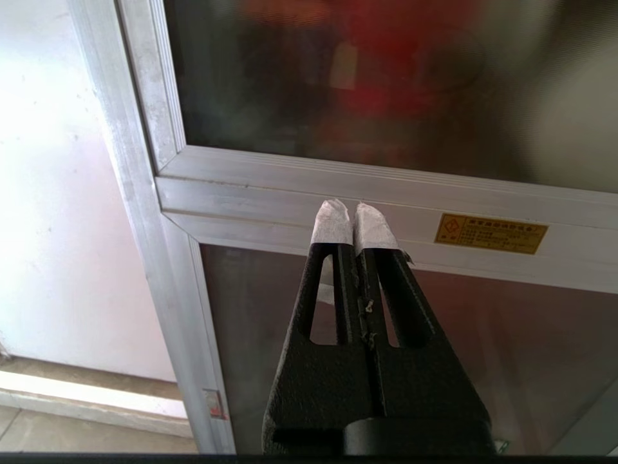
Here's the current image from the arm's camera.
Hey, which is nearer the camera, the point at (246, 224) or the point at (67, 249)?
the point at (246, 224)
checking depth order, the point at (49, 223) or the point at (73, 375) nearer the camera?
the point at (49, 223)
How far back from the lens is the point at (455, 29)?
11.2 inches
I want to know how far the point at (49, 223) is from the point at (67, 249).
2.5 inches
